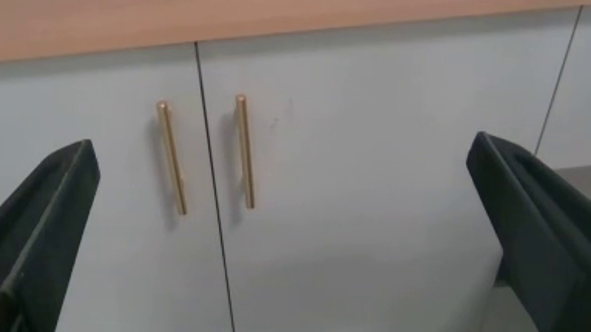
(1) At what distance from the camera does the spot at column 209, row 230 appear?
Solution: From the viewpoint of this photo, the spot at column 209, row 230 is 64.7 cm away.
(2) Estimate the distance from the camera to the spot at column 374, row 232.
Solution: Relative to the camera, the spot at column 374, row 232 sits at a depth of 70.5 cm.
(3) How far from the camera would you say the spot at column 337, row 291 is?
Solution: The camera sees the spot at column 337, row 291 at a depth of 76.6 cm.
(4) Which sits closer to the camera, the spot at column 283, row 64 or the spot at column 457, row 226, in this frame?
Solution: Between the spot at column 457, row 226 and the spot at column 283, row 64, the nearer to the camera turns out to be the spot at column 283, row 64.
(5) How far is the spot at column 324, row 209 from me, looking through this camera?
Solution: Relative to the camera, the spot at column 324, row 209 sits at a depth of 66.2 cm.
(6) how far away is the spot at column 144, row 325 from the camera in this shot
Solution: The camera is separated from the spot at column 144, row 325 by 72.9 cm.
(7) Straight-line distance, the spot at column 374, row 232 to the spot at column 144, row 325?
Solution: The spot at column 374, row 232 and the spot at column 144, row 325 sit about 36.3 cm from each other.
